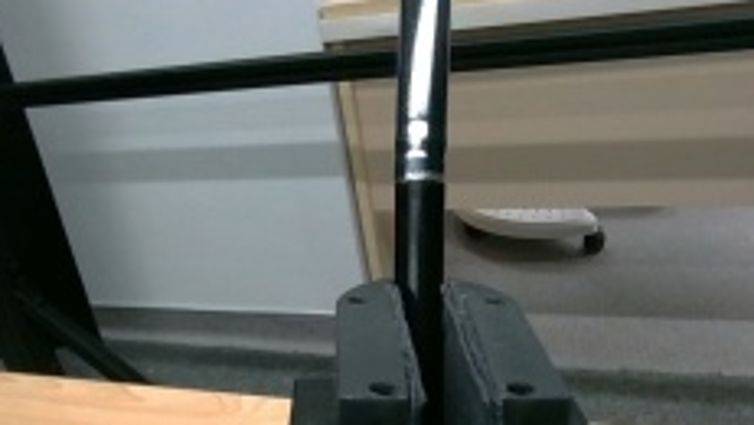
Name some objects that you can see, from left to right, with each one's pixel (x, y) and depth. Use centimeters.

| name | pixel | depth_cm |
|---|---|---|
| black metal bar | [86, 344] | 155.4 |
| office chair base | [507, 223] | 181.3 |

